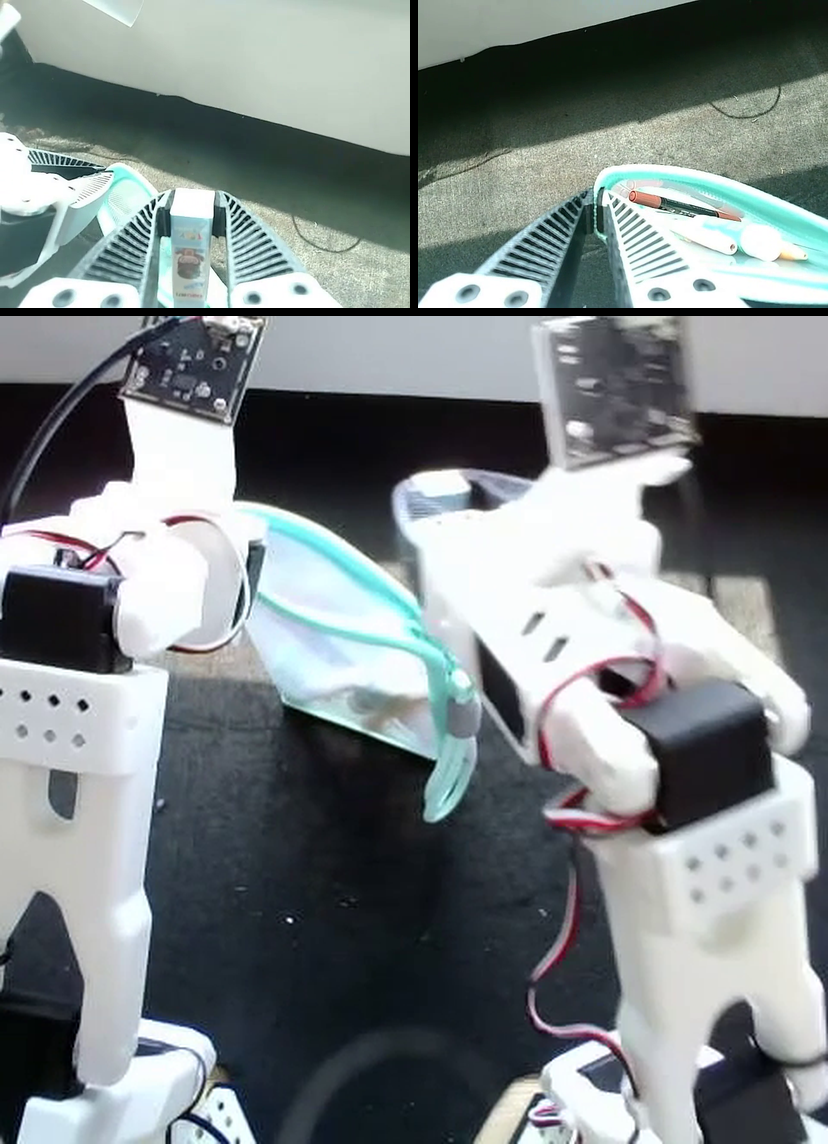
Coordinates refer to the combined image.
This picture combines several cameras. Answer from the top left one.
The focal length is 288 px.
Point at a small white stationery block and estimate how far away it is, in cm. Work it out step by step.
Pixel: (191, 236)
Opposite edges: (171, 247), (209, 250)
Apparent size = √((209 − 171)² + (250 − 247)²) = 38 px
True size ≈ 1.6 cm
Distance = focal length × true size / apparent size = 288 × 1.6 / 38 = 12.1 cm
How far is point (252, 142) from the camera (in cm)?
50.7
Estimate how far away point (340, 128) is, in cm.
47.5
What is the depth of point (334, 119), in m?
0.467
